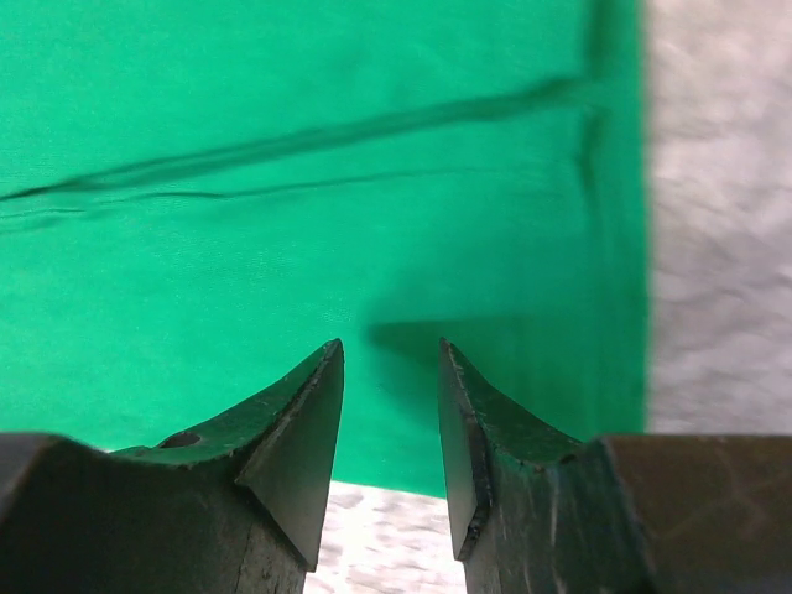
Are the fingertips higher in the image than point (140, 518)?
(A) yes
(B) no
(A)

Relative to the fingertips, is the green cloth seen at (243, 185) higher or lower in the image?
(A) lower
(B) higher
(B)

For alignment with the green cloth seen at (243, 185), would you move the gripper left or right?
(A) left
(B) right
(A)

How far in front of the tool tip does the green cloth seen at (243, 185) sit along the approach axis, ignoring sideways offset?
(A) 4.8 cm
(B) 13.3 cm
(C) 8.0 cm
(A)

